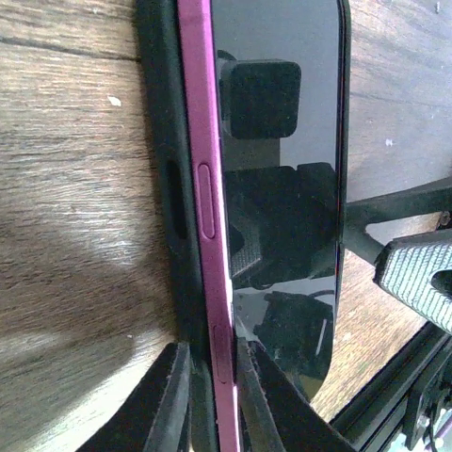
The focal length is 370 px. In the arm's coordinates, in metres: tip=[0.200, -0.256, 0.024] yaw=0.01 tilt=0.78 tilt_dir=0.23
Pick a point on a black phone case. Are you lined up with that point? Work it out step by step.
Black phone case: pixel (155, 14)
Going straight down, the gripper lands at: (213, 363)
Offset right in the picture ≈ -0.005 m
Offset up in the picture ≈ 0.082 m
Picture right, in the arm's axes = (cos(yaw), sin(yaw)) = (cos(0.01), sin(0.01)) = (1.000, 0.010)
Picture up, in the arm's axes = (-sin(yaw), cos(yaw)) = (-0.010, 1.000)
Move = offset right · picture right + offset up · picture up = -0.005 · (1.000, 0.010) + 0.082 · (-0.010, 1.000) = (-0.006, 0.082) m
Goal = tip + move = (0.200, -0.256) + (-0.006, 0.082) = (0.194, -0.174) m
Distance to move = √((-0.006)² + 0.082²) = 0.082 m
Lined up (within 0.02 m)? 0.082 ≥ 0.02, so no
